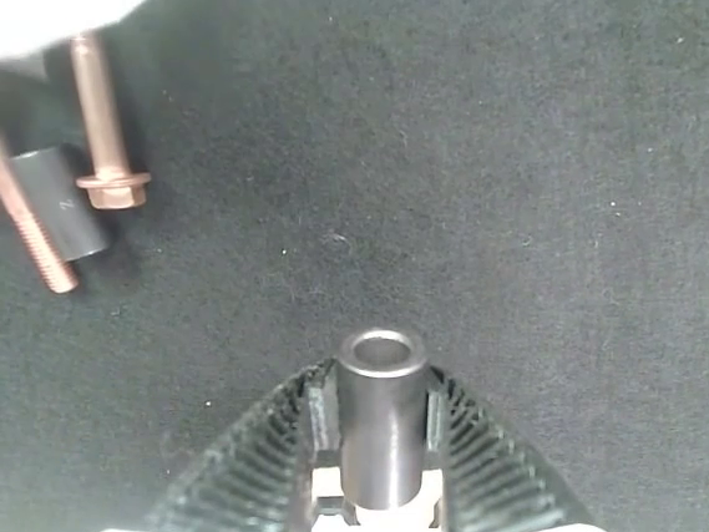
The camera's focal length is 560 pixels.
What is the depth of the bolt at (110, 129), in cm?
17.1
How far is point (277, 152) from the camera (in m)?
0.18
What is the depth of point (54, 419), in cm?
23.6
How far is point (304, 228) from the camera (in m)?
0.20
